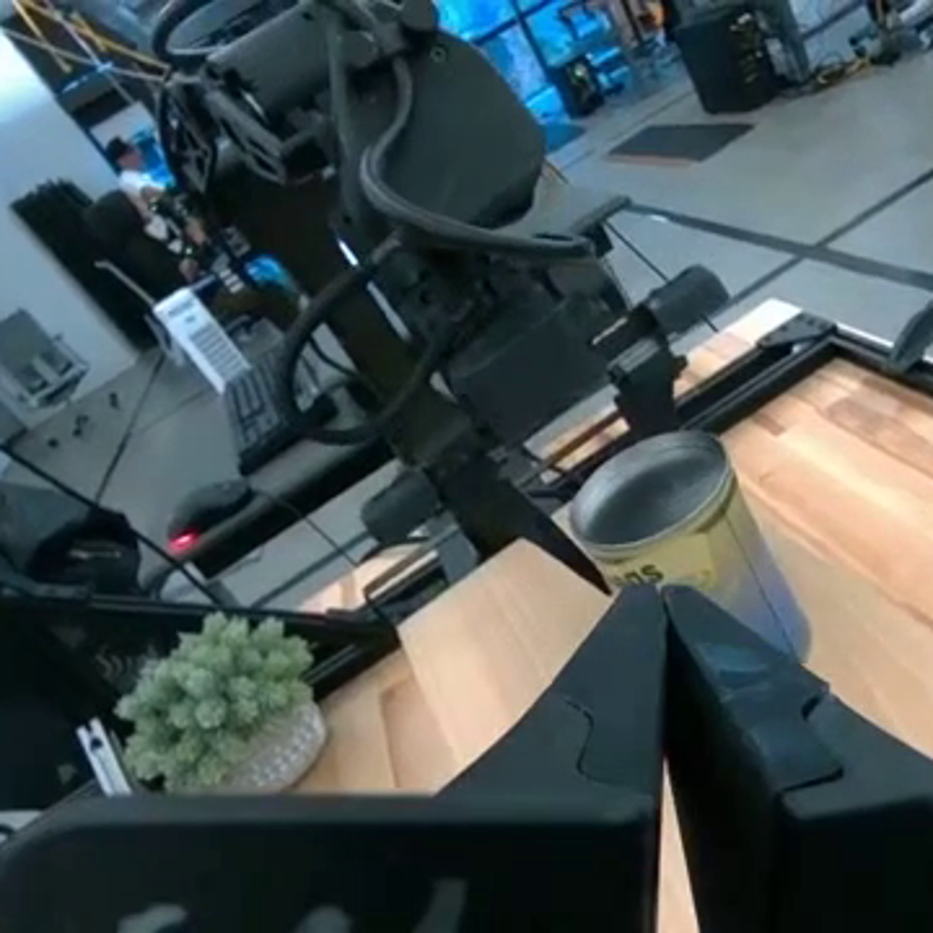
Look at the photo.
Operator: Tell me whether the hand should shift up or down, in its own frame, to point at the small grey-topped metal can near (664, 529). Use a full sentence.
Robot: In the gripper's frame, pointing straight at the small grey-topped metal can near (664, 529) requires the gripper to move down.
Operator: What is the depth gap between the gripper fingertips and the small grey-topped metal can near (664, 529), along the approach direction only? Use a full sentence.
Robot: The approach-axis offset between the TCP and the small grey-topped metal can near (664, 529) is 0.21 m.
